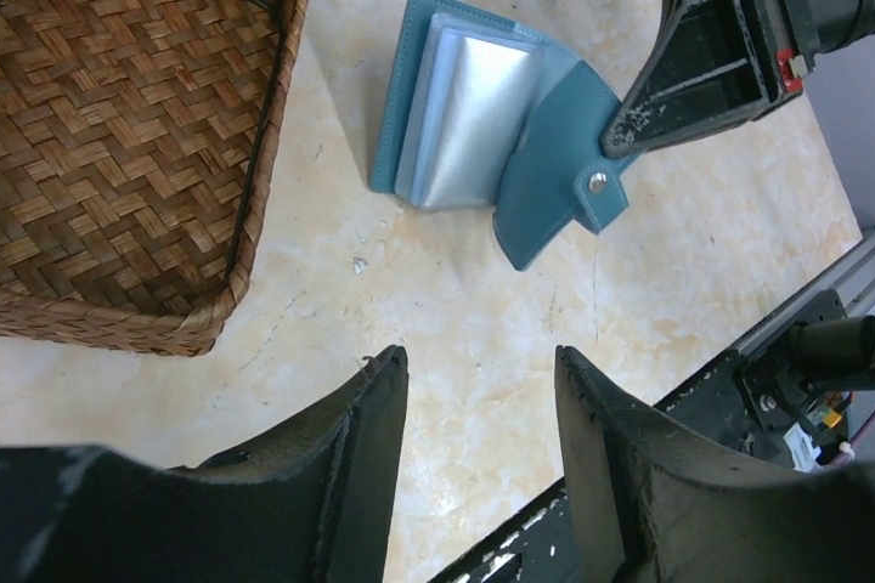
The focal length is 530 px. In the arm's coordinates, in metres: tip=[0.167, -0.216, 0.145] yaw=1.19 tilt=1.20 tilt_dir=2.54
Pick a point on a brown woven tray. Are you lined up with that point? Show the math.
Brown woven tray: at (122, 91)
Spot straight below the gripper: (345, 393)
Gap right in the picture: about -0.115 m
Gap up in the picture: about 0.128 m
Picture right, in the arm's axes = (cos(yaw), sin(yaw)) = (cos(1.19), sin(1.19)) = (0.372, 0.928)
Picture up, in the arm's axes = (-sin(yaw), cos(yaw)) = (-0.928, 0.372)
Move = gap right * picture right + gap up * picture up = -0.115 * (0.372, 0.928) + 0.128 * (-0.928, 0.372) = (-0.162, -0.059) m
Goal = tip + move = (0.167, -0.216) + (-0.162, -0.059) = (0.005, -0.275) m
Length of the move = sqrt((-0.162)^2 + (-0.059)^2) = 0.172 m
Lined up (within 0.02 m)? 0.172 >= 0.02, so no
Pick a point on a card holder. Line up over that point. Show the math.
Card holder: at (502, 103)
Spot straight below the gripper: (345, 393)
Gap right in the picture: about 0.053 m
Gap up in the picture: about 0.145 m
Picture right, in the arm's axes = (cos(yaw), sin(yaw)) = (cos(1.19), sin(1.19)) = (0.372, 0.928)
Picture up, in the arm's axes = (-sin(yaw), cos(yaw)) = (-0.928, 0.372)
Move = gap right * picture right + gap up * picture up = 0.053 * (0.372, 0.928) + 0.145 * (-0.928, 0.372) = (-0.115, 0.103) m
Goal = tip + move = (0.167, -0.216) + (-0.115, 0.103) = (0.052, -0.113) m
Length of the move = sqrt((-0.115)^2 + 0.103^2) = 0.154 m
Lined up before moving (within 0.02 m)? 0.154 >= 0.02, so no
